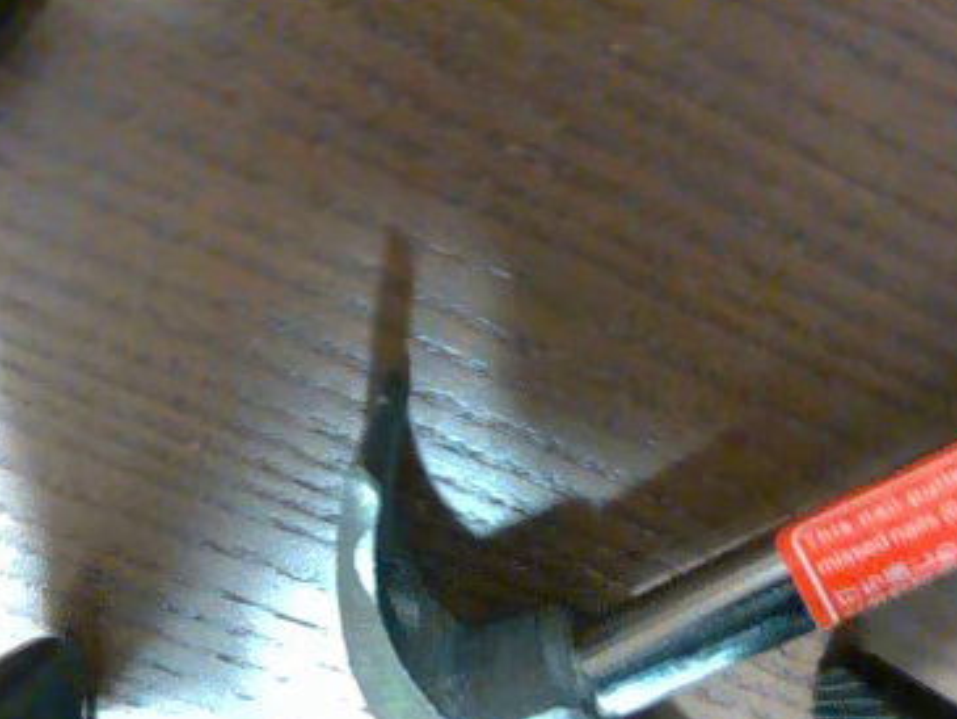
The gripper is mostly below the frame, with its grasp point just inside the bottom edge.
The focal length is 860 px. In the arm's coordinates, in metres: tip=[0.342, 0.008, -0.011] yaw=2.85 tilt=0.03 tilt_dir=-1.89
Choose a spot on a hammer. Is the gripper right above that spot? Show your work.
Hammer: at (507, 696)
Where the gripper would land: (449, 693)
Gap right in the image: about 0.005 m
Gap up in the image: about 0.011 m
Image right, in the arm's axes = (cos(yaw), sin(yaw)) = (cos(2.85), sin(2.85)) = (-0.958, 0.287)
Image up, in the arm's axes = (-sin(yaw), cos(yaw)) = (-0.287, -0.958)
Move = gap right * image right + gap up * image up = 0.005 * (-0.958, 0.287) + 0.011 * (-0.287, -0.958) = (-0.008, -0.009) m
New position = tip + move = (0.342, 0.008) + (-0.008, -0.009) = (0.334, -0.001) m
Length of the move = sqrt((-0.008)^2 + (-0.009)^2) = 0.012 m
Lined up (within 0.02 m)? 0.012 < 0.02, so yes
